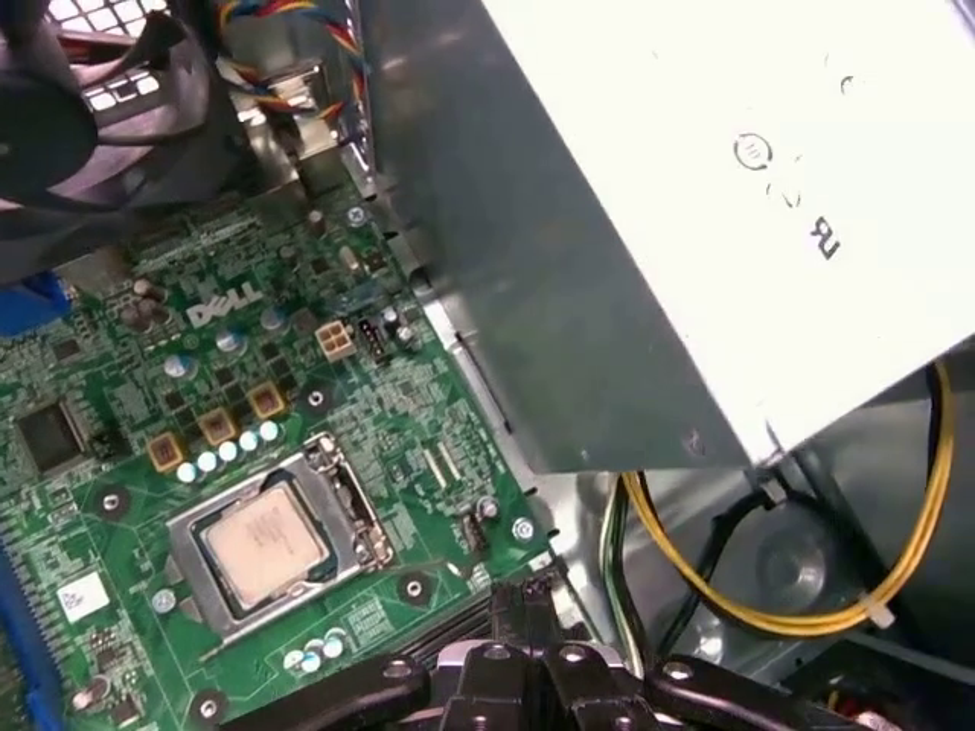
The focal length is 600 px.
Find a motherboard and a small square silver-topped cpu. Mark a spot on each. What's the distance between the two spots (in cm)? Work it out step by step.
Motherboard: pixel (262, 488), depth ≈ 20.4 cm
Small square silver-topped cpu: pixel (265, 547), depth ≈ 20.0 cm
Difference across the image ≈ 1.9 cm
Depth difference = 20.4 − 20.0 = 0.4 cm
Total distance = √(difference across the image² + depth difference²) = √(1.9² + 0.4²) = 1.9 cm
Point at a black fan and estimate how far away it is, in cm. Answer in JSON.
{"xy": [79, 166], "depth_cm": 13.8}
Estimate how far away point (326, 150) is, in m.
0.21
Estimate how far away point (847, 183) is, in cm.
9.3
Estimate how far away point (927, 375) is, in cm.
16.1
